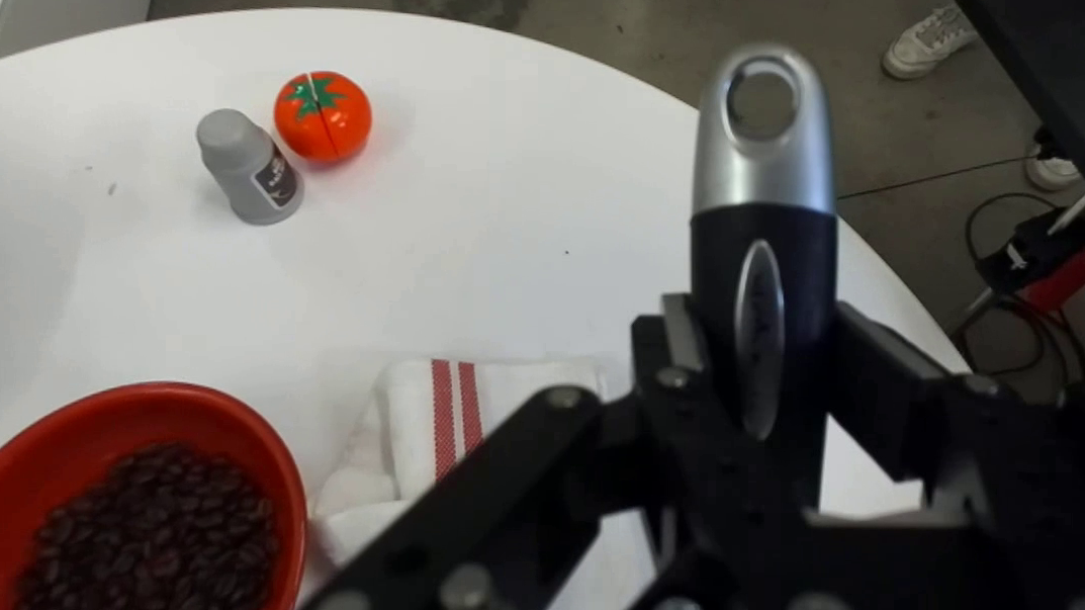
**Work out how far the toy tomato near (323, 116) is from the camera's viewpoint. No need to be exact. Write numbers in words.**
four hundred fifty-nine millimetres

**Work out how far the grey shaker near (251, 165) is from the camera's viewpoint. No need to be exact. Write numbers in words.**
four hundred twenty-six millimetres

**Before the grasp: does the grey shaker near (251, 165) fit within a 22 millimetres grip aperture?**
nope

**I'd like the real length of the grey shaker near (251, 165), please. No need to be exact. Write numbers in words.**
seventy-seven millimetres

